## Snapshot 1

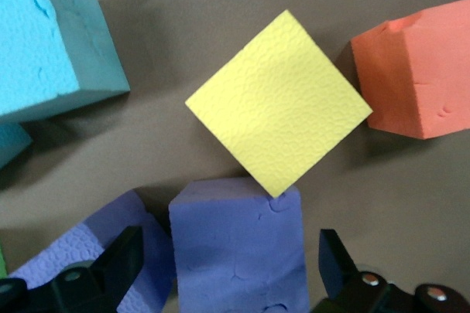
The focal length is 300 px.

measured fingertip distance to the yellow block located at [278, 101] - 9 cm
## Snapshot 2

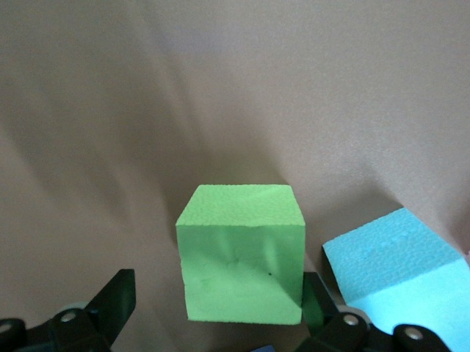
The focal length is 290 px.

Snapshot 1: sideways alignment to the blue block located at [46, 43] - Left by 8 cm
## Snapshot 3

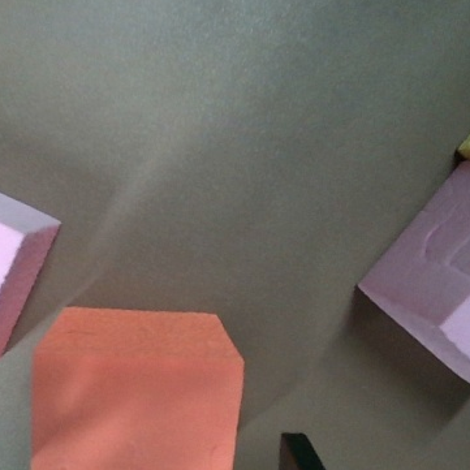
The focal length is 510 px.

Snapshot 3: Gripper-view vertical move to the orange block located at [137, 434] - Up
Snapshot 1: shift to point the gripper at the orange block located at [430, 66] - Right by 9 cm, up by 9 cm
